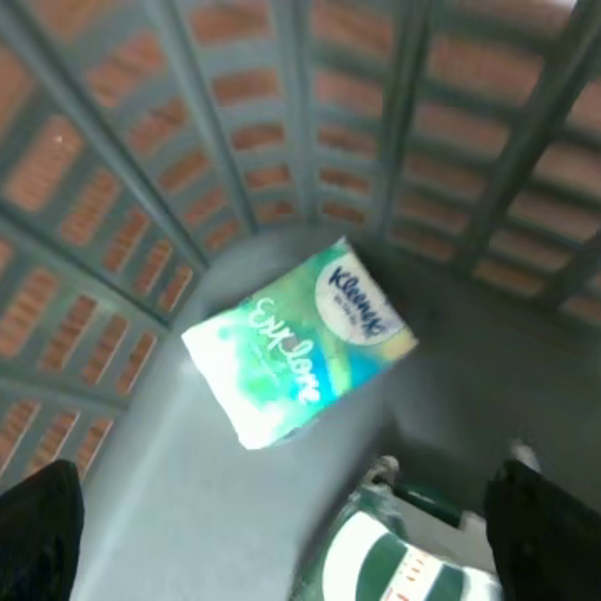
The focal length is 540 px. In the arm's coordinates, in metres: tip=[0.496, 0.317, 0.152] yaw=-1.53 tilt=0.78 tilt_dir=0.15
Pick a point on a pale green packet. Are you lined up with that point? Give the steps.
Pale green packet: at (314, 334)
Spot straight below the gripper: (309, 485)
Error right in the picture ≈ 0.004 m
Error up in the picture ≈ 0.051 m
Picture right, in the arm's axes = (cos(yaw), sin(yaw)) = (cos(-1.53), sin(-1.53)) = (0.041, -0.999)
Picture up, in the arm's axes = (-sin(yaw), cos(yaw)) = (0.999, 0.041)
Move = error right × picture right + error up × picture up = 0.004 × (0.041, -0.999) + 0.051 × (0.999, 0.041) = (0.051, -0.002) m
Target = tip + move = (0.496, 0.317) + (0.051, -0.002) = (0.547, 0.315) m
Length of the move = √(0.051² + (-0.002)²) = 0.051 m
Lined up (within 0.02 m)? 0.051 ≥ 0.02, so no
